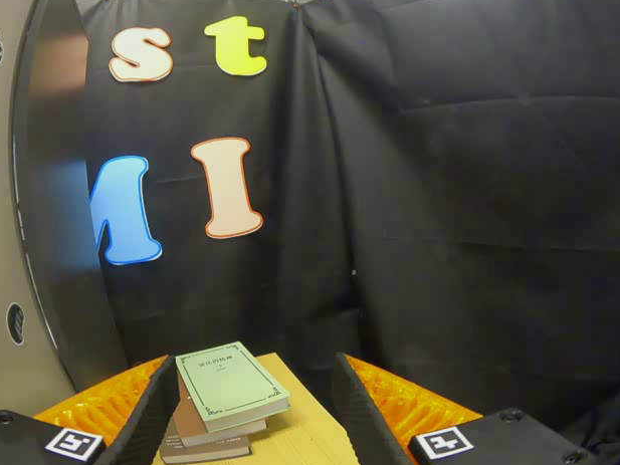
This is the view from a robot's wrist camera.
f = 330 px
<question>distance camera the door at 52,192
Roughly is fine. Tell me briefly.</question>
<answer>30 cm.</answer>
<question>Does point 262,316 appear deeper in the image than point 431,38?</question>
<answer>Yes.</answer>
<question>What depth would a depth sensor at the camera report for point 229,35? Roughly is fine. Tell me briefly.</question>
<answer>Roughly 79 cm from the viewpoint.</answer>
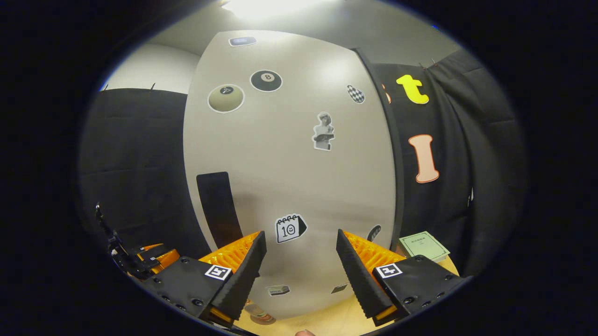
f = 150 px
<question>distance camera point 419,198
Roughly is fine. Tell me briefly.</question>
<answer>61 cm.</answer>
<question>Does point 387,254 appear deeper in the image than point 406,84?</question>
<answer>No.</answer>
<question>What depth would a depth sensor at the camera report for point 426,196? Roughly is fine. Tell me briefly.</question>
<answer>Roughly 59 cm from the viewpoint.</answer>
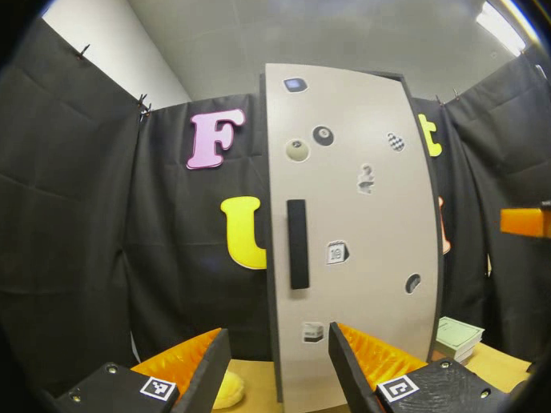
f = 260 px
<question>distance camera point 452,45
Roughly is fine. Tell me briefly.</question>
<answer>173 cm.</answer>
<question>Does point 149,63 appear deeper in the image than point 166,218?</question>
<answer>Yes.</answer>
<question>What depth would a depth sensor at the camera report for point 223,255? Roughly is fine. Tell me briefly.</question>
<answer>Roughly 104 cm from the viewpoint.</answer>
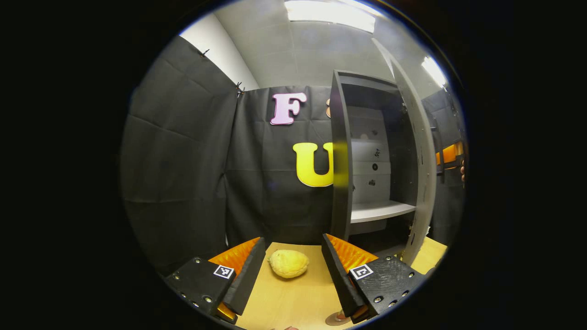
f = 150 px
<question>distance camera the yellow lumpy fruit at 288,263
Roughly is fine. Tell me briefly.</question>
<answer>51 cm.</answer>
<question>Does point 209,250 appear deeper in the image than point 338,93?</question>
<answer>Yes.</answer>
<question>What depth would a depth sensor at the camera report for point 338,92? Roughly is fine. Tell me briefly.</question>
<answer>Roughly 56 cm from the viewpoint.</answer>
